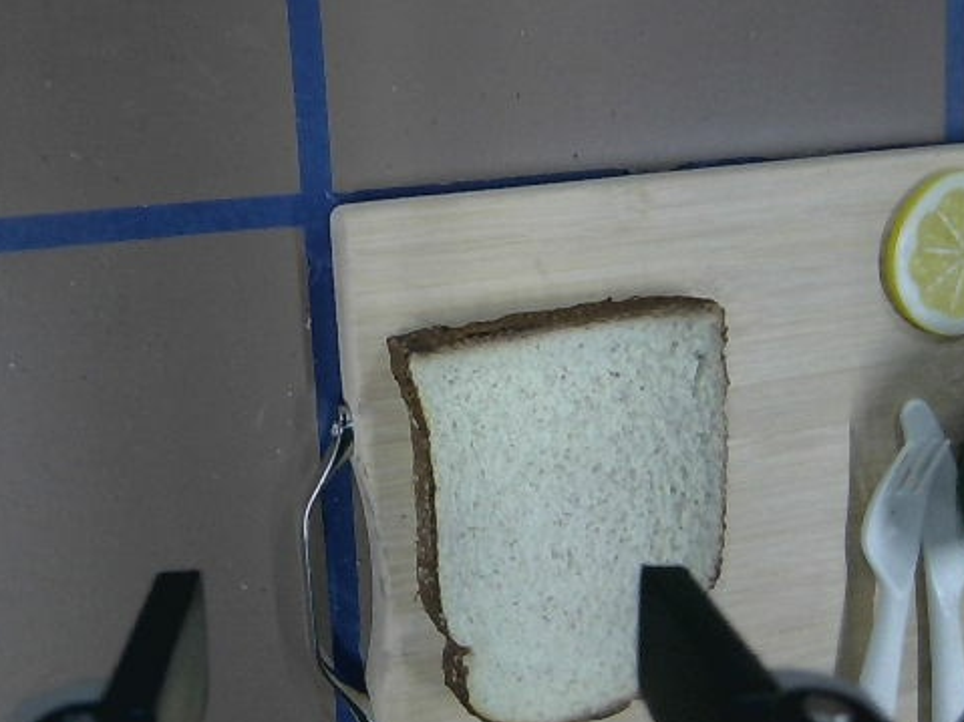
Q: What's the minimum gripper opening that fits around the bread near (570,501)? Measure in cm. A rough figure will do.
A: 10 centimetres
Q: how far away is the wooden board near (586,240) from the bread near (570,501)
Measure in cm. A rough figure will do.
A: 8 centimetres
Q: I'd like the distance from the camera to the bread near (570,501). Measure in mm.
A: 295 millimetres
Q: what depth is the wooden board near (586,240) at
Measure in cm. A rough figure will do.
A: 30 centimetres
